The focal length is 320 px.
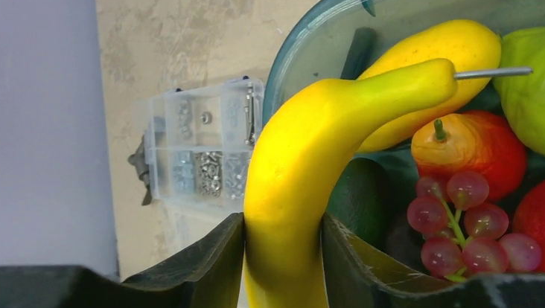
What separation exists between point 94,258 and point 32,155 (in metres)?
0.230

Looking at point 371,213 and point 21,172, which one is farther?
point 21,172

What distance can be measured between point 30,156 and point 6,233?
135 millimetres

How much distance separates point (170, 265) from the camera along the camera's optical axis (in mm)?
85

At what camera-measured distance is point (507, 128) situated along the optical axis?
16.7 centimetres

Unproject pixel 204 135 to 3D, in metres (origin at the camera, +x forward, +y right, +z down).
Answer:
(0.389, -0.080, -0.021)

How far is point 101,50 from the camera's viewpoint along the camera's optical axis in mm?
595

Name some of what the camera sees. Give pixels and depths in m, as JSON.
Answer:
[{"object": "yellow banana", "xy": [314, 149], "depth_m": 0.116}]

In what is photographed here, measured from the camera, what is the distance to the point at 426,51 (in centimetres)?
17.5

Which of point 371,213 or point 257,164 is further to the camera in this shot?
point 371,213

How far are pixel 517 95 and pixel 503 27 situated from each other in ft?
0.214

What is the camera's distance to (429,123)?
0.169 metres

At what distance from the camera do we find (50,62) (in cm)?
60.1

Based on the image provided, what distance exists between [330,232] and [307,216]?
0.037ft

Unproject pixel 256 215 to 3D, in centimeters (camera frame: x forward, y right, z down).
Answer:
(12.8, -0.6, 2.4)

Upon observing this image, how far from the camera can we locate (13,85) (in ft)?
1.849

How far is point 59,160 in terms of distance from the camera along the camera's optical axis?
0.610 m

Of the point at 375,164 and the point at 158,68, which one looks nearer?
the point at 375,164
